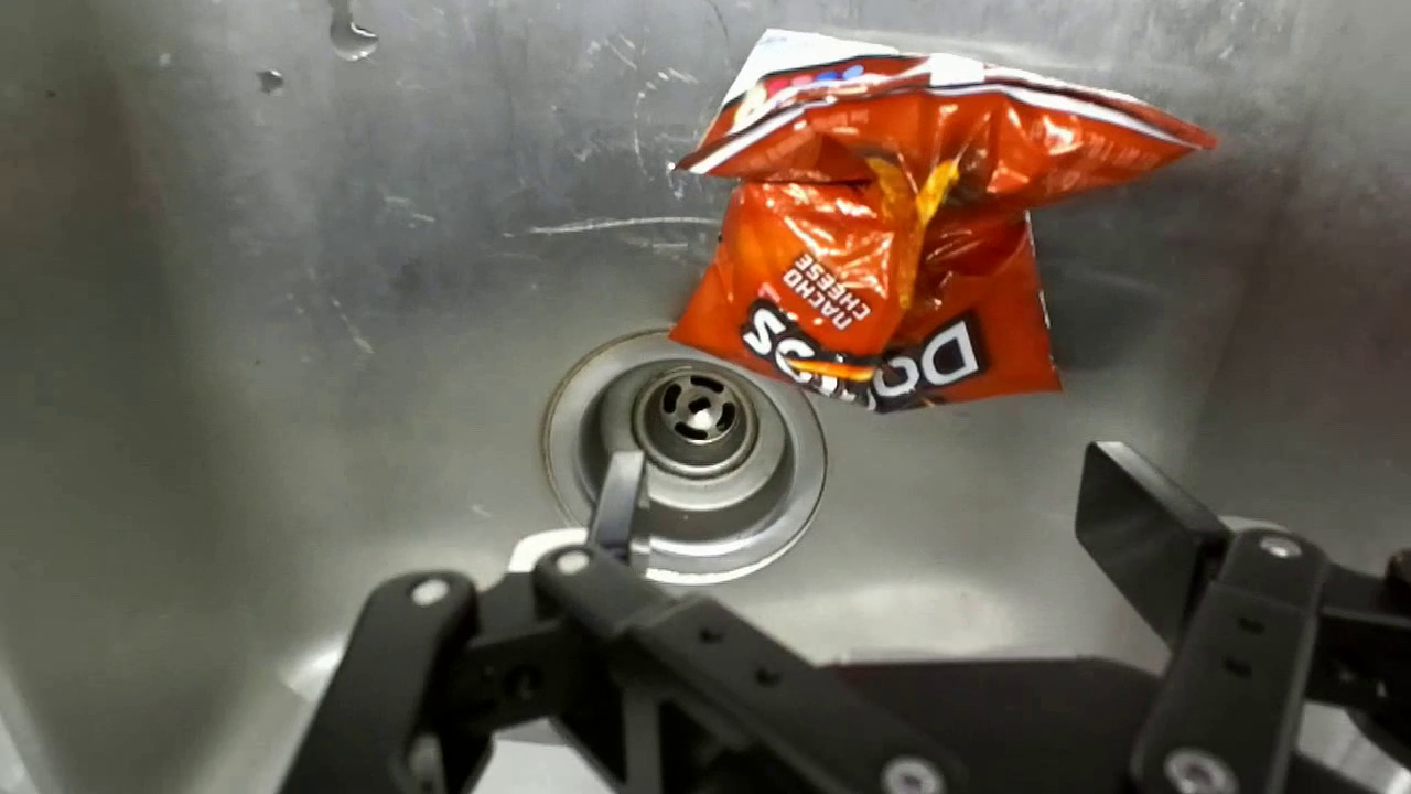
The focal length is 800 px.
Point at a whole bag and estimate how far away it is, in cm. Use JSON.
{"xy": [870, 259], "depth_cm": 22.5}
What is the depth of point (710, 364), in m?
0.32
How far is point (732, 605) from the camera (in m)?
0.35
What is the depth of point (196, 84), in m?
0.26
